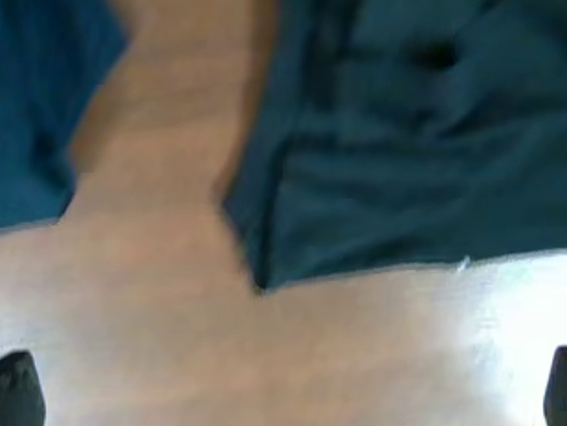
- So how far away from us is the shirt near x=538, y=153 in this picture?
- around 0.338 m
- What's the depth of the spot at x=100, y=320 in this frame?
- around 0.359 m
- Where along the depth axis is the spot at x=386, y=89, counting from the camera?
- around 0.312 m
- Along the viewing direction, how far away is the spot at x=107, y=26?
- around 0.291 m
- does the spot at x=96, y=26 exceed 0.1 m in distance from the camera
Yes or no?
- yes
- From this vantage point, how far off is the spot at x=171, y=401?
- around 0.382 m
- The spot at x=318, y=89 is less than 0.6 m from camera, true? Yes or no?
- yes
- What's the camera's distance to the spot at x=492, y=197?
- around 0.345 m
